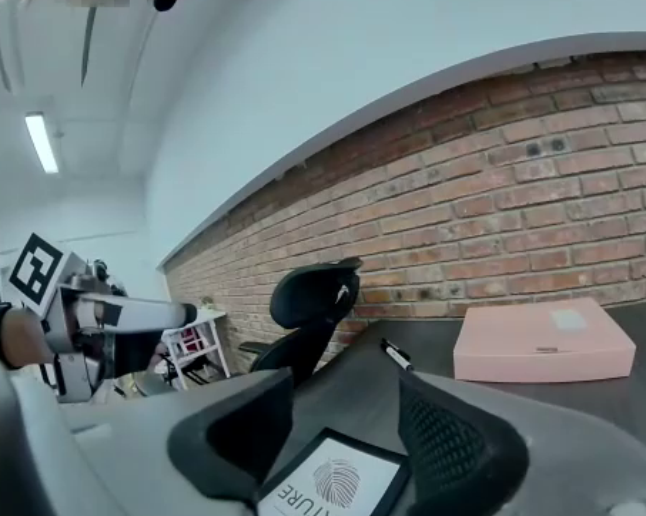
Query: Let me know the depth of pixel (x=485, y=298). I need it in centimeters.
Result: about 50.4 centimeters
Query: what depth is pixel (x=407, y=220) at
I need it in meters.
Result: about 0.633 meters
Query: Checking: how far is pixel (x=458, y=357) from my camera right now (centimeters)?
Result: about 31.3 centimeters
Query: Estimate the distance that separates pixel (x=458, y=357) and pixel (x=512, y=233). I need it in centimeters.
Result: about 37.6 centimeters
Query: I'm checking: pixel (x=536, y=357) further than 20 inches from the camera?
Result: nope
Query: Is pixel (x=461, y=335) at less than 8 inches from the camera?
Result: nope
